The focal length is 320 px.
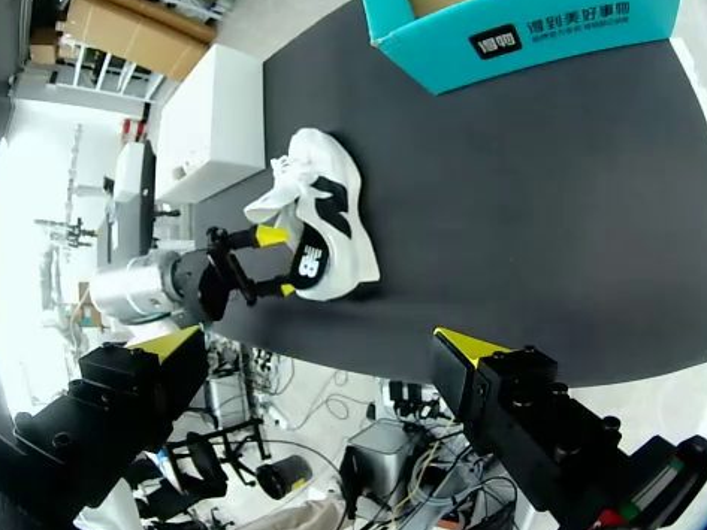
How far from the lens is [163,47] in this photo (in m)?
2.392

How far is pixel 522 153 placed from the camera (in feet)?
1.104

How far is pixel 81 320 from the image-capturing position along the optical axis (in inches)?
115.50

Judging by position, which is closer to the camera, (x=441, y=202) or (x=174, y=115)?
(x=441, y=202)

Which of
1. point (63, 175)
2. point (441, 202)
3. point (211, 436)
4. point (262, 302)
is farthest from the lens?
point (63, 175)

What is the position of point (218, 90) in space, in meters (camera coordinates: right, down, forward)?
(-0.282, -0.367, 0.552)

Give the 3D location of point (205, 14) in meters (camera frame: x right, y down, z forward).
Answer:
(-1.567, -2.700, 2.347)

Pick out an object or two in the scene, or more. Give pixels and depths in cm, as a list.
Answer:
- teal shoebox (544, 18): 20.9 cm
- shoe (325, 229): 42.6 cm

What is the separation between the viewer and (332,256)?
0.434 m

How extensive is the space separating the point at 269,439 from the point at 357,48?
2344 millimetres

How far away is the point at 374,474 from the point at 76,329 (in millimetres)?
1608

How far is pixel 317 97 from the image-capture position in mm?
545

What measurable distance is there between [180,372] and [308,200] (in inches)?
13.73

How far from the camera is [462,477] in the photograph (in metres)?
0.974

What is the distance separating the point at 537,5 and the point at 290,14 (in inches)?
91.69

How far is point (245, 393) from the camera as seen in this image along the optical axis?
2.008m

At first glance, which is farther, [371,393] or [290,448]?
[290,448]

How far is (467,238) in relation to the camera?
39.4 cm
